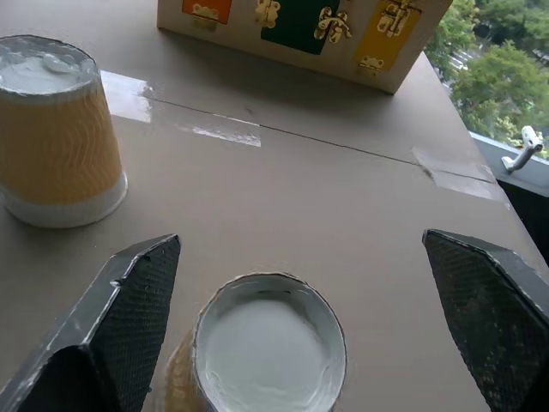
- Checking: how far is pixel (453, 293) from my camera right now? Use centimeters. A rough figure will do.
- Its depth is about 9 centimeters.
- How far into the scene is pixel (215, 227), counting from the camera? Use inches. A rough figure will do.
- 9 inches or so.
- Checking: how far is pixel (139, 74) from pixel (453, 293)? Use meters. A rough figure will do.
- About 0.33 meters apart.
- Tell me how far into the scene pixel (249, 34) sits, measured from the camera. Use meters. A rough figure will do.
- The depth is 0.38 meters.
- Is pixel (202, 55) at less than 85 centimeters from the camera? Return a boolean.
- true
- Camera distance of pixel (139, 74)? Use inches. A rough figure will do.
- Estimated at 13 inches.
